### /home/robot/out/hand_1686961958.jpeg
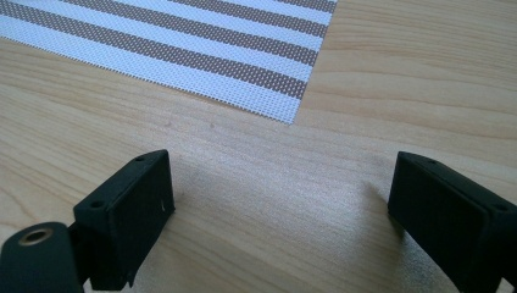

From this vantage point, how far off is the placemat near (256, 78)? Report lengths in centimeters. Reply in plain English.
That's 13.0 centimetres.

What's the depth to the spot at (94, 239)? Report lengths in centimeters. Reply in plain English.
The depth is 5.7 centimetres.

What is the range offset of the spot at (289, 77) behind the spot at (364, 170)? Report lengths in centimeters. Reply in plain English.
Something like 2.3 centimetres.

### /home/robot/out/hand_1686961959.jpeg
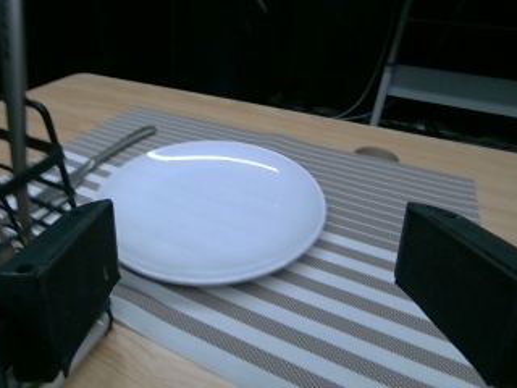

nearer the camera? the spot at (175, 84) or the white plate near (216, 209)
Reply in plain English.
Going with the white plate near (216, 209).

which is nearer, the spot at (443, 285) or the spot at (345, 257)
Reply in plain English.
the spot at (443, 285)

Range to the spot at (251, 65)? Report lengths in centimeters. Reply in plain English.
The depth is 167.3 centimetres.

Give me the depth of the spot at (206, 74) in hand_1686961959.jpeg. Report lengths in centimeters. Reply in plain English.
That's 155.0 centimetres.

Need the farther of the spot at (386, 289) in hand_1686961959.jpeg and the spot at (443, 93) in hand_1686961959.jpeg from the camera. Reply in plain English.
The spot at (443, 93) in hand_1686961959.jpeg is farther.

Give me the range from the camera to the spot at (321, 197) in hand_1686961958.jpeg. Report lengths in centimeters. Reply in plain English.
About 10.3 centimetres from the camera.

